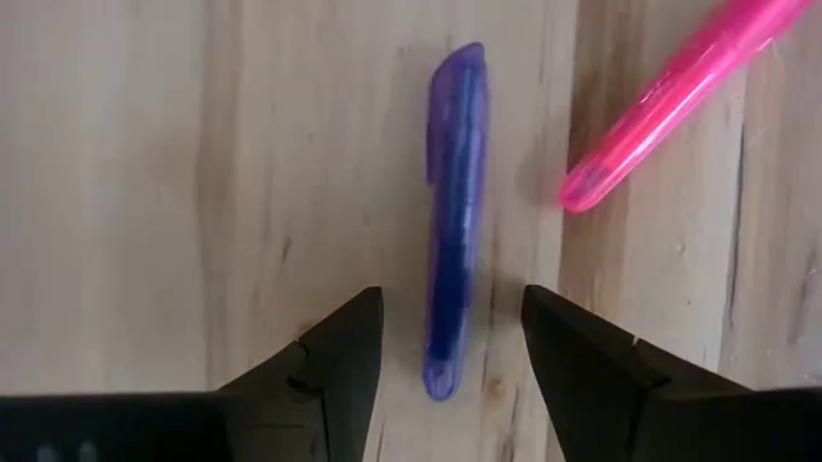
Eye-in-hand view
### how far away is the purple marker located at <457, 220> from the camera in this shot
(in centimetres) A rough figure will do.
Approximately 11 cm.

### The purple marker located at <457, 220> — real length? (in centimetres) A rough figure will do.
Approximately 9 cm.

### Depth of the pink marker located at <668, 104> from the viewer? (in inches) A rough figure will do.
Approximately 4 in.

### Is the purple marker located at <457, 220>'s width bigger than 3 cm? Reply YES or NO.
NO.

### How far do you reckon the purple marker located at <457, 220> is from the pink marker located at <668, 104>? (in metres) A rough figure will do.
Approximately 0.06 m.

